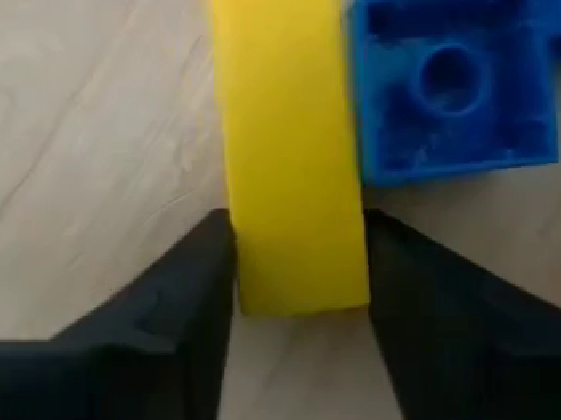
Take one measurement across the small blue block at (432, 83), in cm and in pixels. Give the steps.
Actual size ≈ 3.0 cm
Edge pixels: (355, 91), (549, 73)
Apparent size = √((549 − 355)² + (91 − 73)²) = 195 px
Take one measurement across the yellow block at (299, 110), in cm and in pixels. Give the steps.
Actual size ≈ 2.3 cm
Edge pixels: (223, 117), (350, 106)
Apparent size = √((350 − 223)² + (117 − 106)²) = 127 px
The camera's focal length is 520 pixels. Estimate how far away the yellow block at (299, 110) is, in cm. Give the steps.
Depth = focal length × actual size / apparent size = 520 × 2.3 / 127 = 9.4 cm
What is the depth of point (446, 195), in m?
0.101
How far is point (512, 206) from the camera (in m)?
0.100
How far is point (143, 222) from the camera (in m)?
0.103
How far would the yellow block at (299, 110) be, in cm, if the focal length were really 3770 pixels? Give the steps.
Depth = focal length × actual size / apparent size = 3770 × 2.3 / 127 = 68.3 cm
